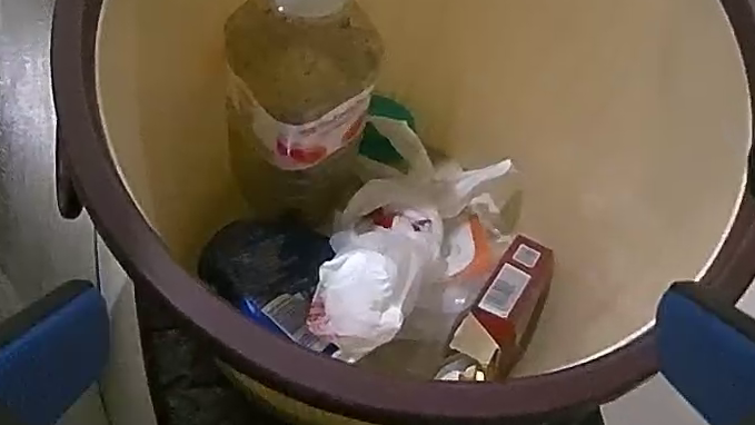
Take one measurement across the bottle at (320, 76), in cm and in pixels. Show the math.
True size ≈ 6.5 cm
Endpoints: (228, 76), (377, 76)
Size in pixels = 377 − 228 = 149 px
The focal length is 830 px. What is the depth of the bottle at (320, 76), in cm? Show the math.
Distance from the camera = focal length × true size / size in pixels = 830 × 6.5 / 149 = 36.2 cm
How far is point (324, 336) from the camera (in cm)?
36.7
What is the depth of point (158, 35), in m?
0.31
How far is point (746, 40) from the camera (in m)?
0.28
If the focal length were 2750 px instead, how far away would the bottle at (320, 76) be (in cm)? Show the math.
Distance from the camera = focal length × true size / size in pixels = 2750 × 6.5 / 149 = 120.0 cm
